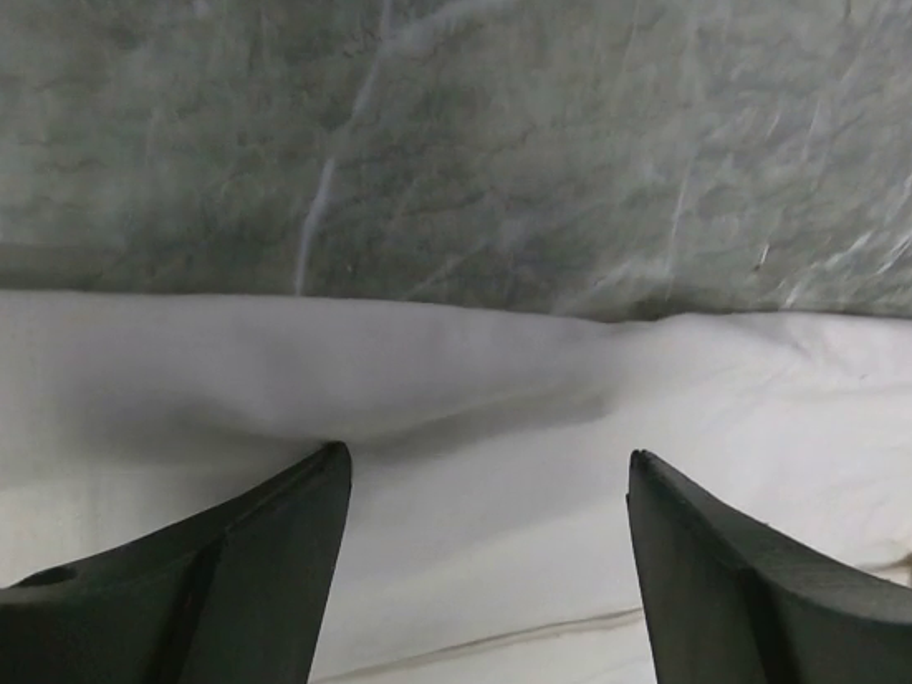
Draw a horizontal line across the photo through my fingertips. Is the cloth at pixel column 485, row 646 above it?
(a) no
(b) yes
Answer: (a) no
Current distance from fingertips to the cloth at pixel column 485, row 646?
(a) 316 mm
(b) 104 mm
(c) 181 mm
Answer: (b) 104 mm
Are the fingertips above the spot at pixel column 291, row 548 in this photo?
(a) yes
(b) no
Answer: (a) yes
